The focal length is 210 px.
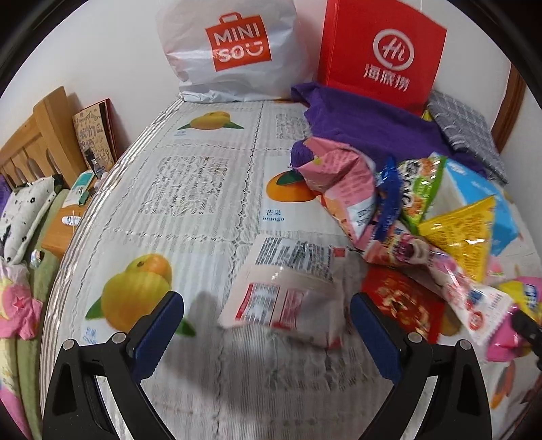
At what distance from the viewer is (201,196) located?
0.174 m

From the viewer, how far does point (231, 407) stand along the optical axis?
0.086 meters

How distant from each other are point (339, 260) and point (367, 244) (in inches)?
1.08

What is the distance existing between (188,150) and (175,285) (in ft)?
0.523

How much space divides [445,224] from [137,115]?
691 mm

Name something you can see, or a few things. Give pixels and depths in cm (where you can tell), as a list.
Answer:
- white packet (288,290): 11.2 cm
- wooden bedhead (37,138)
- pink packet (342,182): 14.3 cm
- red paper bag (382,57)
- red packet (402,301): 10.7 cm
- fruit-print tablecloth (203,189): 17.8 cm

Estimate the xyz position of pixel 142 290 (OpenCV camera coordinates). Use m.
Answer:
(-0.086, 0.038, 0.122)

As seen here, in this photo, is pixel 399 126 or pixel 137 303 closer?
pixel 137 303

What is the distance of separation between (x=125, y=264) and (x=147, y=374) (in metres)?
0.100

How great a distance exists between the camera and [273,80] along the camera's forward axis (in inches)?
10.73

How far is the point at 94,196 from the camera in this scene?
175 millimetres

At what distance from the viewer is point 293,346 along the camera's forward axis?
10.9 centimetres

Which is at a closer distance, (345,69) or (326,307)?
(326,307)

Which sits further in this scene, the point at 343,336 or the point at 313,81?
the point at 313,81

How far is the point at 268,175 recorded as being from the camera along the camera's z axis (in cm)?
19.1

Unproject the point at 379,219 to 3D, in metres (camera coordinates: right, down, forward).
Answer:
(0.078, -0.011, 0.130)

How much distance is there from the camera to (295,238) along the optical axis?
15.4 cm

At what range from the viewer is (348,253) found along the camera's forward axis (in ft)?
0.488
